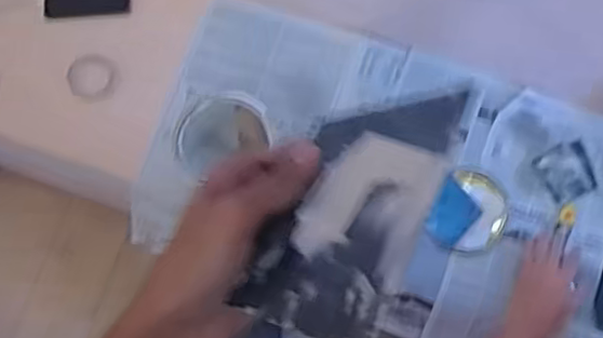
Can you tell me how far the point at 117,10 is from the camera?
141.3cm

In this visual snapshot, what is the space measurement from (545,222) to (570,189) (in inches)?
3.03

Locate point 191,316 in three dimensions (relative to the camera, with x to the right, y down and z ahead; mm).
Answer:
(-55, 74, 360)

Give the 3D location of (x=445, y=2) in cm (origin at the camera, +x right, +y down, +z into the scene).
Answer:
(26.9, -31.0, 132.2)

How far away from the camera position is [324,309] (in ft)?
1.034

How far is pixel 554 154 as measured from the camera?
51.09 inches

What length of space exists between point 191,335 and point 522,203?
1034 mm

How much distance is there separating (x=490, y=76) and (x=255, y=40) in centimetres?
45.3

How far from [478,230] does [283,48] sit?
502mm

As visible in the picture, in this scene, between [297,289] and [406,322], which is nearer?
[297,289]

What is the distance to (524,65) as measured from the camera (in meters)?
1.317

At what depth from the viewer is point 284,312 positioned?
1.052 ft

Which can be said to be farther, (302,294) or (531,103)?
(531,103)

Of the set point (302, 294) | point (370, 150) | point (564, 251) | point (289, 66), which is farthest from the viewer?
point (289, 66)

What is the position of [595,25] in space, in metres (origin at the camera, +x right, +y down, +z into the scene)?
(0.527, -0.257, 1.265)

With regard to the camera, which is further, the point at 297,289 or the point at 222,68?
the point at 222,68

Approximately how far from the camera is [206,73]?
1368 millimetres

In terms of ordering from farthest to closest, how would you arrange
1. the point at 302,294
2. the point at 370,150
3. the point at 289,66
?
1. the point at 289,66
2. the point at 370,150
3. the point at 302,294

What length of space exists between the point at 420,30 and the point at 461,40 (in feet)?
0.259

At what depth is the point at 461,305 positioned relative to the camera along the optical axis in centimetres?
128.0

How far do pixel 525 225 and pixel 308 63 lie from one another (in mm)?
502

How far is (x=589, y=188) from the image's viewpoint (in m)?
1.274

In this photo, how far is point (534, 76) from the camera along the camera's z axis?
1.315m
